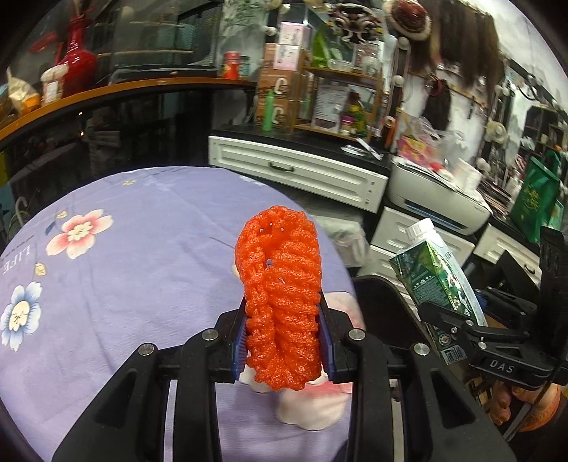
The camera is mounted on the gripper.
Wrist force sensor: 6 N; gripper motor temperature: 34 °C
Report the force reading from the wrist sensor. The wrist force sensor reads 6 N.
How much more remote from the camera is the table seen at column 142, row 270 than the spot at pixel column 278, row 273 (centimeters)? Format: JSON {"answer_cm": 14.8}
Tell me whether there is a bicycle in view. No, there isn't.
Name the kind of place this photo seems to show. A cluttered workshop or salon
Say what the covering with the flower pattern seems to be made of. It seems to be made of fabric.
